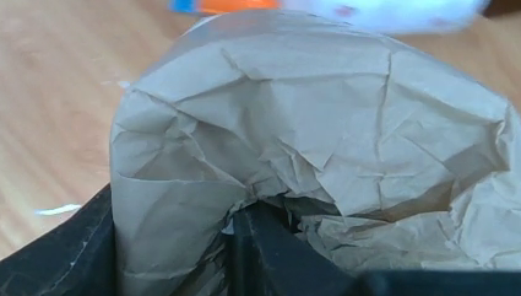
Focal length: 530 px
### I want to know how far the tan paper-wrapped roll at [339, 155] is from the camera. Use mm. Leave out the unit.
117

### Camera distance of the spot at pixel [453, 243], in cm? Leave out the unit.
13.3

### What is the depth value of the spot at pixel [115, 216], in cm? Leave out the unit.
10.7

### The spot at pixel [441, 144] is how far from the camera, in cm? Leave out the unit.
12.5

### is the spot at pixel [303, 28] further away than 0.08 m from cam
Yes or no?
Yes

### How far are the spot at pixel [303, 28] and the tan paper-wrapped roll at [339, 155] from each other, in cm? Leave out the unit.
2.8

